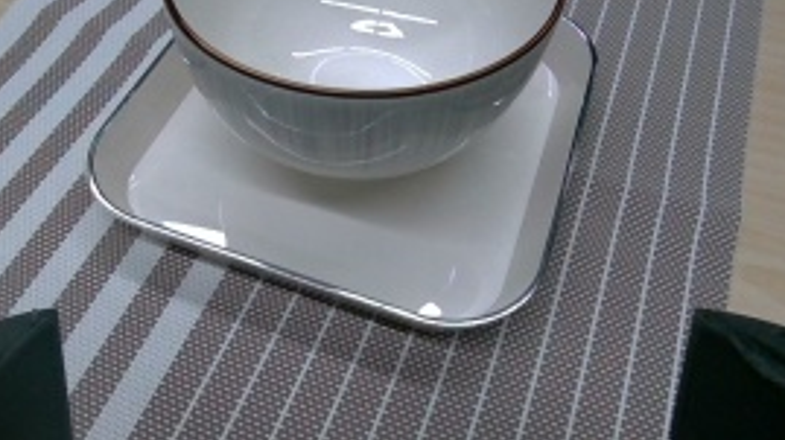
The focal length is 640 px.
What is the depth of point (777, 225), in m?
0.216
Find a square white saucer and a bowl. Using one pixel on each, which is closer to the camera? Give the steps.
Square white saucer: at (421, 246), depth ~ 21.0 cm
Bowl: at (360, 42), depth ~ 24.0 cm
Depths: 21.0 < 24.0
Closer to the camera: square white saucer
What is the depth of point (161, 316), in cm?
20.0
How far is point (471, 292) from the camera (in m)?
0.201
